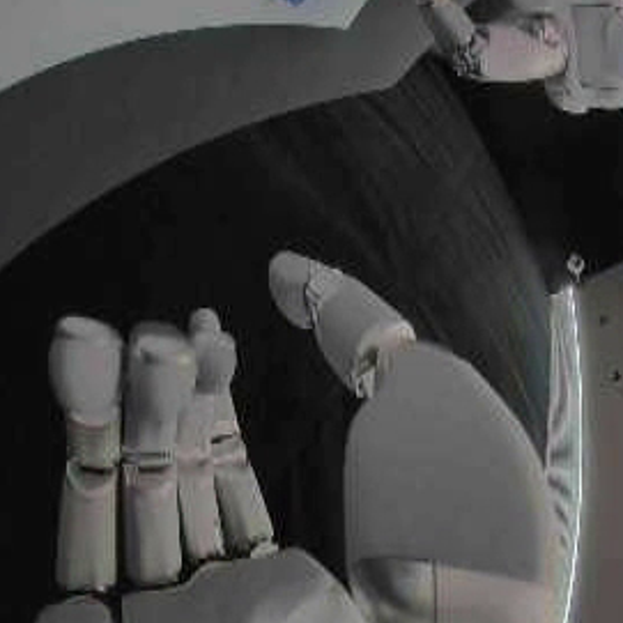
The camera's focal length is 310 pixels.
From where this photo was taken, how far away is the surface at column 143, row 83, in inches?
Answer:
7.6
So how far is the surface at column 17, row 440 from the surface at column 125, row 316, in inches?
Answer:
5.6
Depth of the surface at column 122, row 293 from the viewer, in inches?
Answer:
10.7
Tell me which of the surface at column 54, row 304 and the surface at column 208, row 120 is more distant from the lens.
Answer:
surface at column 208, row 120
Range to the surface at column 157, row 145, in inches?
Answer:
10.7
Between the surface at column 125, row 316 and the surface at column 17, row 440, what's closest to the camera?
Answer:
surface at column 17, row 440
